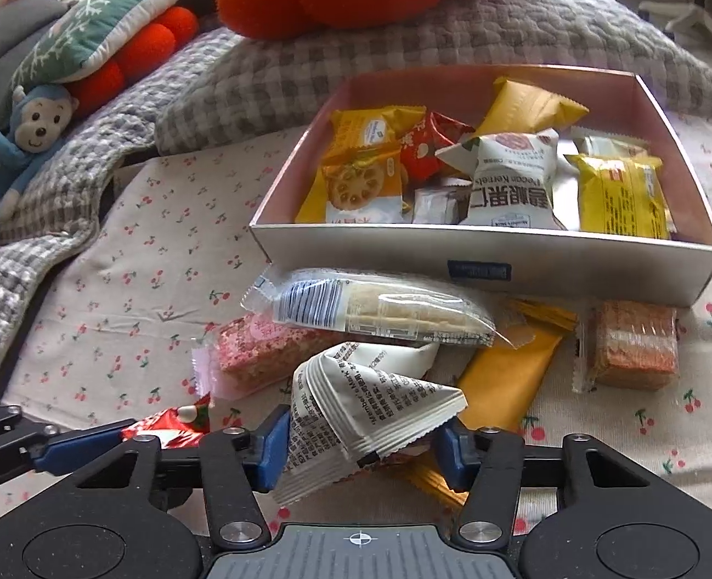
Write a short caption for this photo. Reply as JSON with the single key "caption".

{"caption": "A gripper holding a packet, with wrapped snacks and an open box on a patterned cloth"}

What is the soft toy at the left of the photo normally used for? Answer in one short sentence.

It is normally used for playing with or cuddling.

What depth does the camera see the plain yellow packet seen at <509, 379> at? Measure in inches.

6.5

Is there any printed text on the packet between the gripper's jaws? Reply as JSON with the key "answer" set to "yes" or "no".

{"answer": "yes"}

